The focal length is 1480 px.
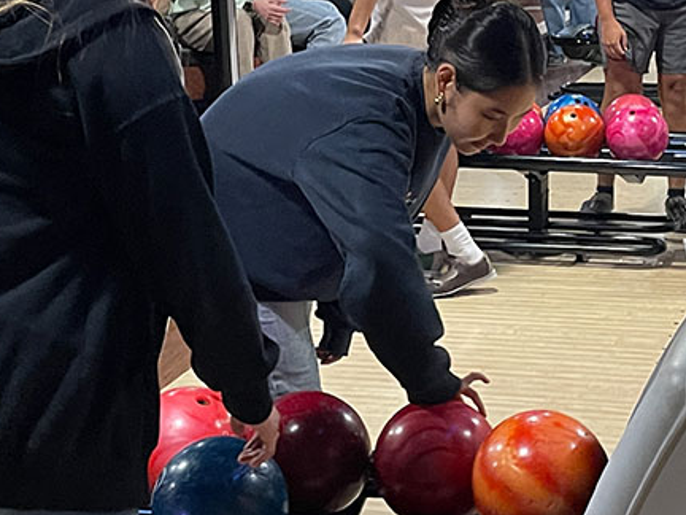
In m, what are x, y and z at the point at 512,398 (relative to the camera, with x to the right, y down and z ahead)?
(0.42, 0.35, 3.69)

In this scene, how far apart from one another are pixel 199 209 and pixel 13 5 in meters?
0.28

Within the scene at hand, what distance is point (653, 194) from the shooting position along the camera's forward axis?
5790 mm

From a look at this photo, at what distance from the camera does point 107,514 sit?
5.39 feet

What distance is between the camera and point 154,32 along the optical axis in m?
1.55

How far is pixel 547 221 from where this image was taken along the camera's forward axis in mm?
5133

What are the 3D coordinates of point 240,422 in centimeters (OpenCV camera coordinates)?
(-13, 20, 186)

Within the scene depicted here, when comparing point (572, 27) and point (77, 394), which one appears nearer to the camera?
point (77, 394)

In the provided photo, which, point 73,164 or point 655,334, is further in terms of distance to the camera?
point 655,334

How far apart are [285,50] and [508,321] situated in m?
2.40

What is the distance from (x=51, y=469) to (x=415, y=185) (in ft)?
3.27

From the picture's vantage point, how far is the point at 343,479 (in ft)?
7.81

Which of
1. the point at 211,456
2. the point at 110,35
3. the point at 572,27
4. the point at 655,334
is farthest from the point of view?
the point at 572,27

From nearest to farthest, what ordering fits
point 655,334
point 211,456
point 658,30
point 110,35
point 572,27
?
point 110,35 < point 211,456 < point 655,334 < point 658,30 < point 572,27

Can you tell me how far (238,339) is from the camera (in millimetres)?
1659

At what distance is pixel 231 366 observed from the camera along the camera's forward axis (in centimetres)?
168

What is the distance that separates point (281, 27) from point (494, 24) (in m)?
4.14

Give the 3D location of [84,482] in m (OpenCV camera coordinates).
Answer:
(-0.27, 0.24, 1.59)

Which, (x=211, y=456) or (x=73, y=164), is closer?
(x=73, y=164)

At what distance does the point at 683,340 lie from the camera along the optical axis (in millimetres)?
2003

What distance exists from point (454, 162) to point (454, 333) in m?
0.66

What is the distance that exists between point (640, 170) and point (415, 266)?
8.14ft

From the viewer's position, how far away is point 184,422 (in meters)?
2.52
